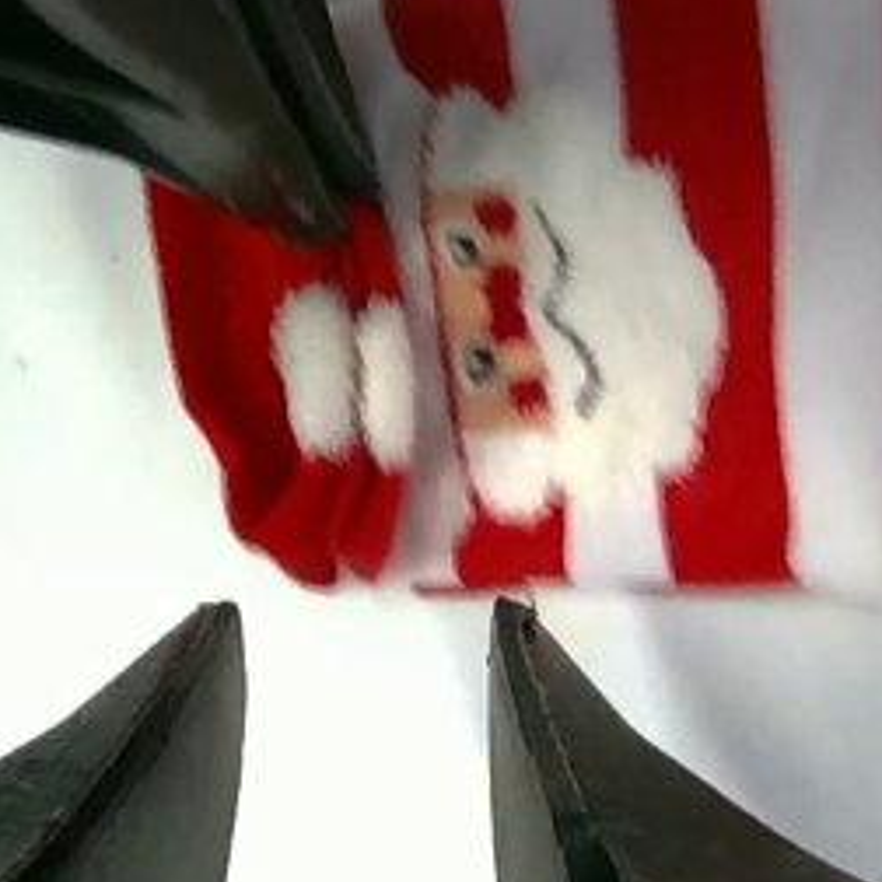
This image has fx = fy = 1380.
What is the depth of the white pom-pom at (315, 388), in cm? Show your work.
Real size ≈ 2.4 cm
Opposite edges: (315, 285), (315, 456)
Size in the image = 456 − 285 = 171 px
Distance from the camera = focal length × real size ÷ size in the image = 1380 × 2.4 ÷ 171 = 19.4 cm
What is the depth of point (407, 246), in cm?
18.7
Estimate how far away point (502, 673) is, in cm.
13.2
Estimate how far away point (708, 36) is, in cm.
16.8
